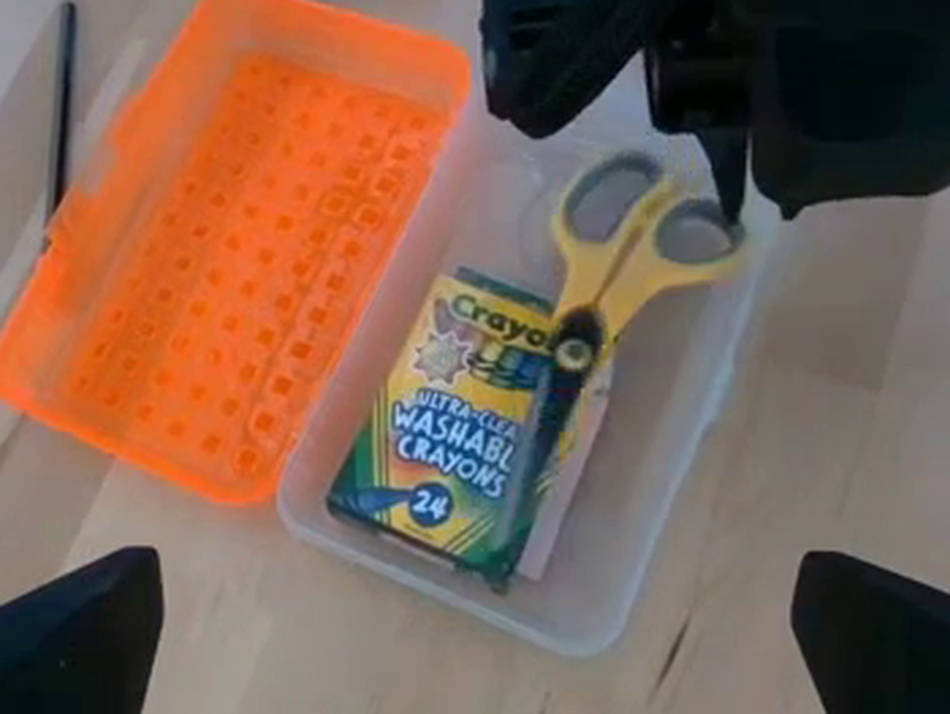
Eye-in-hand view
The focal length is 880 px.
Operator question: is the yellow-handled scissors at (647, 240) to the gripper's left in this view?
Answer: Nope.
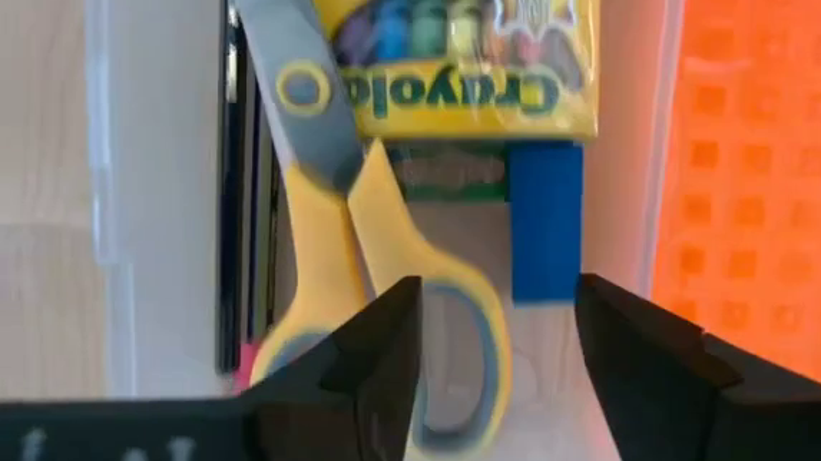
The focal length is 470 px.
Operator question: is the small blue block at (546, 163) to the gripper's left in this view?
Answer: Nope.
